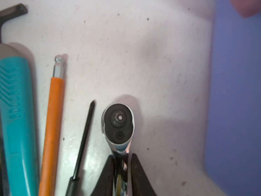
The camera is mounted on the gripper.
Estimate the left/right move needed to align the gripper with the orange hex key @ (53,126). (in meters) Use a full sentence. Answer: The off-center distance of the orange hex key @ (53,126) from the gripper centerline is 0.060 meters to the left.
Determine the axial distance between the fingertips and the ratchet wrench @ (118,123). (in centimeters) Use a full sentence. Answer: Depth-wise, along the approach, the ratchet wrench @ (118,123) lies in front of the fingers by 0.6 centimeters.
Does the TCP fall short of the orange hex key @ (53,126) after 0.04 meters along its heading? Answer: no
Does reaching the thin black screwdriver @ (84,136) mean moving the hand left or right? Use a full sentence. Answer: From the hand's current position, the thin black screwdriver @ (84,136) is to the left.
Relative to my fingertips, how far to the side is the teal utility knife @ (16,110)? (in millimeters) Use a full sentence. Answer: The off-center distance of the teal utility knife @ (16,110) from the gripper centerline is 94 millimeters to the left.
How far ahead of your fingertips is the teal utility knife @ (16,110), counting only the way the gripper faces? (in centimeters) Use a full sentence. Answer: The approach-axis offset between the TCP and the teal utility knife @ (16,110) is 2.4 centimeters.
